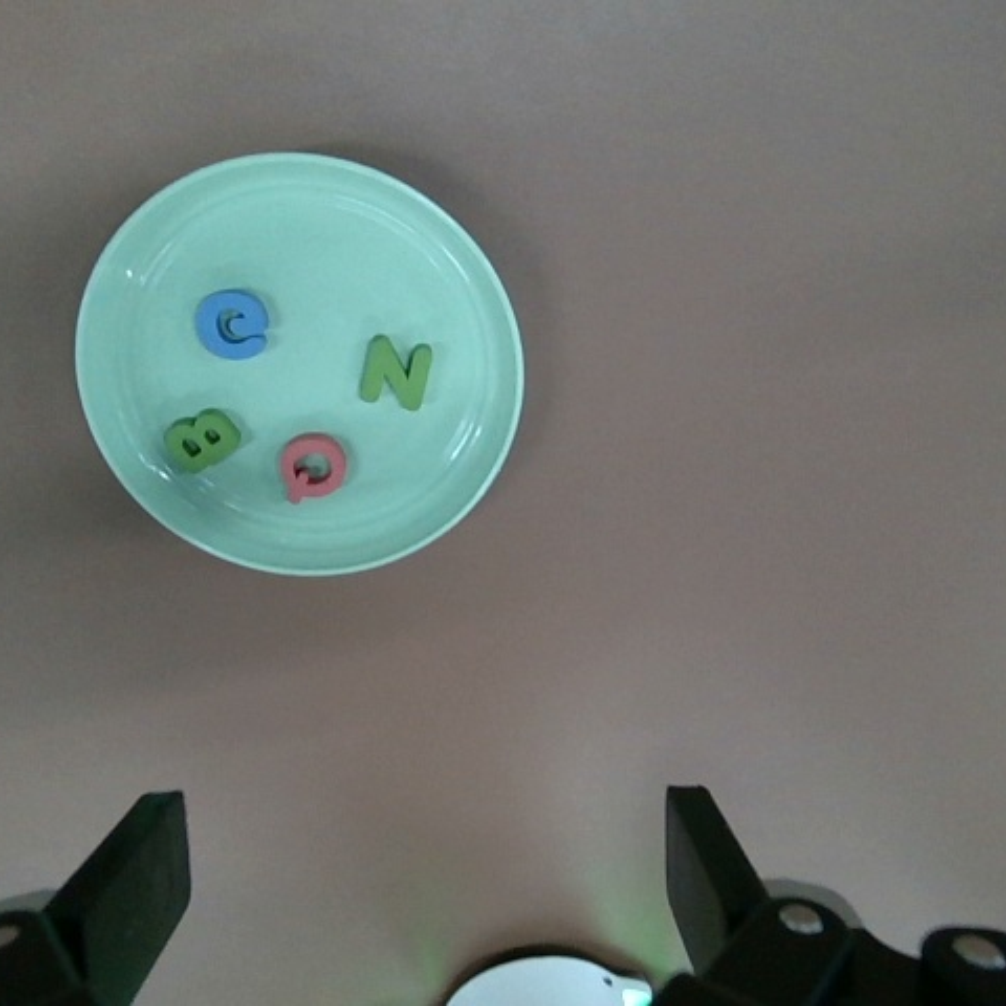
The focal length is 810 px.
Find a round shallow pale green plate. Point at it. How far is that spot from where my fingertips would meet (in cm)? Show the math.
Where the fingertips would meet: pixel (427, 801), depth: about 16.4 cm
Round shallow pale green plate: pixel (353, 260), depth: about 36.3 cm
Ahead = object depth - fingertip depth = 36.3 - 16.4 = 19.9 cm
Right of the fingertips: about -4.6 cm
Down from the fingertips: about -17.0 cm
Straight-line distance = sqrt(ahead^2 + right^2 + down^2) = sqrt(19.9^2 + (-4.6)^2 + (-17.0)^2) = 26.6 cm
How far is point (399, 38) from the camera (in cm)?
32.9
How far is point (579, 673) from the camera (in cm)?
49.1
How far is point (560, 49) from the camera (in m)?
0.336
